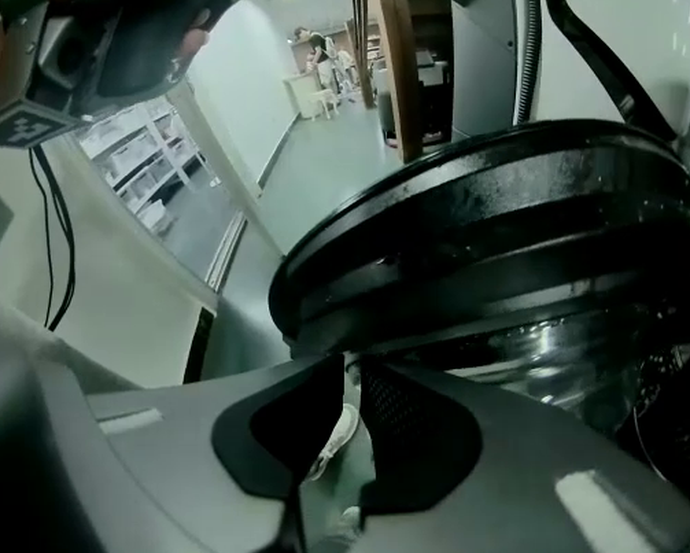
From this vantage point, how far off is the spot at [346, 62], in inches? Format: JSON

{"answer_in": 91.3}

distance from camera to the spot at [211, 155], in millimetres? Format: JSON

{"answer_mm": 569}

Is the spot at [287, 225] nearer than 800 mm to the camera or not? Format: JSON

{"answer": false}

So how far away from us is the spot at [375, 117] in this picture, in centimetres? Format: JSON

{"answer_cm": 213.6}

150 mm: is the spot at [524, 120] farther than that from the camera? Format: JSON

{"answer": true}

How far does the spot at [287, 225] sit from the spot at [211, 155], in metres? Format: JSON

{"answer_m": 0.683}

